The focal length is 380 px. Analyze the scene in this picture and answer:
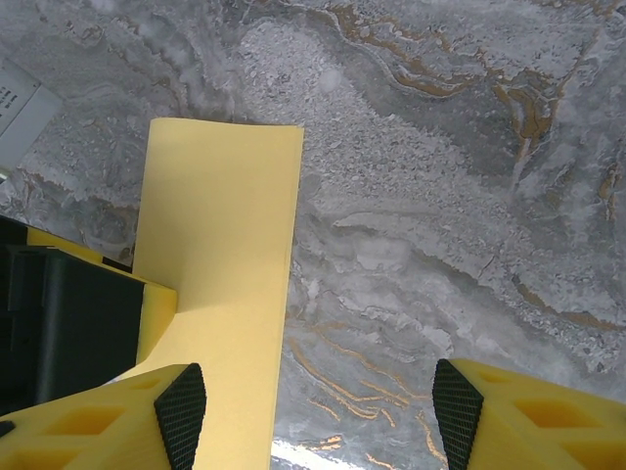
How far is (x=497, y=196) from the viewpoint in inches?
6.25

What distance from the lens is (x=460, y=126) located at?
16.8cm

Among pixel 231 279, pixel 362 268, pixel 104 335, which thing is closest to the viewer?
pixel 104 335

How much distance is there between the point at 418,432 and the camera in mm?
161

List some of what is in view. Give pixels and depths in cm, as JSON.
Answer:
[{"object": "sheet", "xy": [220, 245], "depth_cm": 21.0}]

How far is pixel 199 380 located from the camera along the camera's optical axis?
0.091 m

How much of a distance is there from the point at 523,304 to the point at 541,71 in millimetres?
96

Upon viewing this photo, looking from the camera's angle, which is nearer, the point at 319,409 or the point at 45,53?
the point at 319,409

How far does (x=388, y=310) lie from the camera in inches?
6.74

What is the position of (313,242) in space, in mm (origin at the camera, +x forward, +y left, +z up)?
(189, 0, -3)

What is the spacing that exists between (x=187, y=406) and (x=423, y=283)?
0.113 meters

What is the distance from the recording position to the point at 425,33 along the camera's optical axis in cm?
17.8

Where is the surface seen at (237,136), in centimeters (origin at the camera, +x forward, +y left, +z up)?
(21.4, 4.3, 5.5)

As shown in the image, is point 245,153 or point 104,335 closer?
point 104,335

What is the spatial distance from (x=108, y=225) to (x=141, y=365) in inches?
3.61

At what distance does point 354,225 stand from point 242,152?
78 millimetres

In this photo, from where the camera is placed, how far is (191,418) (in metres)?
0.087

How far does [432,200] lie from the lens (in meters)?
0.169
